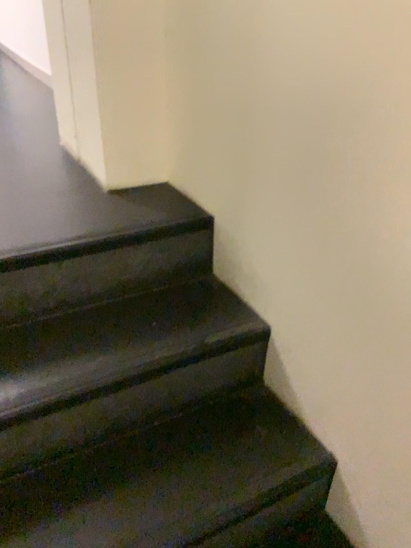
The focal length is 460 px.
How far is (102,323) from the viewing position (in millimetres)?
1069

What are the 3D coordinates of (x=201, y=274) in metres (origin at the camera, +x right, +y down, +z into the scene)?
(-0.01, 0.02, 1.23)

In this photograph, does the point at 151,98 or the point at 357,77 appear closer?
the point at 357,77

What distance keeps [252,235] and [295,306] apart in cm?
20

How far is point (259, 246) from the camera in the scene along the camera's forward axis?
3.35 ft

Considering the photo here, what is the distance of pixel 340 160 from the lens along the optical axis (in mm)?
731

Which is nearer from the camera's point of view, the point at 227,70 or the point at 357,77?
the point at 357,77

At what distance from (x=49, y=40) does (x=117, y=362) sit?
1.03m

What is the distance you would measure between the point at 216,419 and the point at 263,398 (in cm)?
12

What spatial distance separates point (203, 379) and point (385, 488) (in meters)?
0.42

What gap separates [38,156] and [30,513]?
3.95ft

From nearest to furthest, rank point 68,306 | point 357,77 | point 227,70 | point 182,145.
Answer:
point 357,77
point 227,70
point 68,306
point 182,145

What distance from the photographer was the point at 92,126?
134cm

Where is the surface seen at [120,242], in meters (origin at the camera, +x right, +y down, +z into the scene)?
(-0.20, -0.06, 1.09)

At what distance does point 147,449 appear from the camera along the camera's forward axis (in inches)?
38.3

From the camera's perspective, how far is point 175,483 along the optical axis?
2.92ft

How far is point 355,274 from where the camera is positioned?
2.48 feet

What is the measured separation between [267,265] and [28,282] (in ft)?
1.74

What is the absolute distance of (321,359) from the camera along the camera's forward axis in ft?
2.96

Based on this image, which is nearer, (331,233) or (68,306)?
(331,233)

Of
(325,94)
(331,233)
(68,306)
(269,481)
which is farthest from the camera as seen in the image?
(68,306)

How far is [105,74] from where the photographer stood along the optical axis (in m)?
1.15

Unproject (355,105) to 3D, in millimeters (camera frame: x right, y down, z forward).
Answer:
(224, -242, 682)
